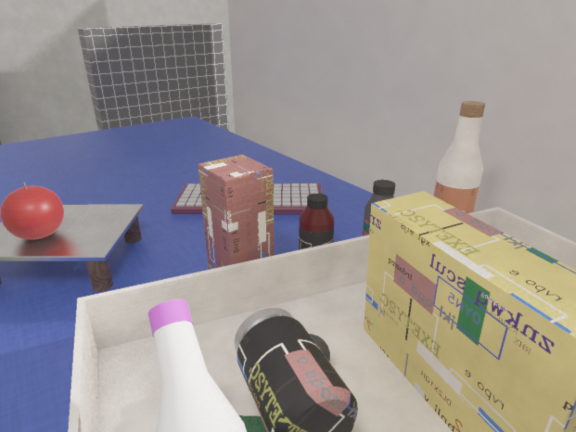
(1) Quick sanity check: the box at pixel [236, 210] more than 90 cm out from the camera?
Solution: no
(2) What's nearer the camera in this picture, the jar at pixel [292, 378] or the bottle at pixel [315, 222]?
Solution: The jar, by the look of it.
(3) Is the gap between the camera and the point at [504, 383] smaller than 39 cm?
Solution: yes
(4) depth of the point at [336, 27]
Use centimetres.
Solution: Its depth is about 109.7 cm.
(5) depth check: the point at [41, 277] beyond the point at [163, 317]?
Solution: yes
